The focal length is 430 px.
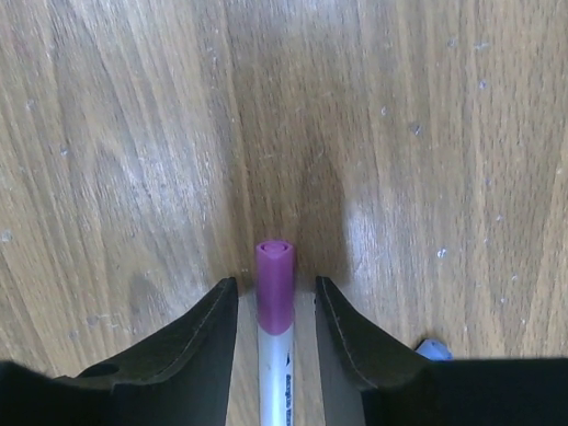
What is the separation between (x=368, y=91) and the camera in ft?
0.428

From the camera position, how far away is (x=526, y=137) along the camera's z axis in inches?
5.34

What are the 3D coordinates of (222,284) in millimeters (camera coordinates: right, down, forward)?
(-20, 23, 136)

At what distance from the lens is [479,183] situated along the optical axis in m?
0.141

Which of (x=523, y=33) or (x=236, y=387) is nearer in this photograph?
(x=523, y=33)

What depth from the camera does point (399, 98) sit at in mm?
131

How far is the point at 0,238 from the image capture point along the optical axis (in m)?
0.145

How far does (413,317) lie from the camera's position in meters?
0.158

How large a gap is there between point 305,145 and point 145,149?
5.0 cm

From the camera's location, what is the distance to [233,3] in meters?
0.122

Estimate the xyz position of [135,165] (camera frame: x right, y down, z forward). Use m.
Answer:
(-0.047, -0.015, 0.137)

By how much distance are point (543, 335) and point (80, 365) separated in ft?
0.586

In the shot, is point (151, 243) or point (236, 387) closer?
point (151, 243)

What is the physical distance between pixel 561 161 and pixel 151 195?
13.4 cm

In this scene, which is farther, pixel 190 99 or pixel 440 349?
pixel 440 349

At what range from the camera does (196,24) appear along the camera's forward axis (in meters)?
0.124
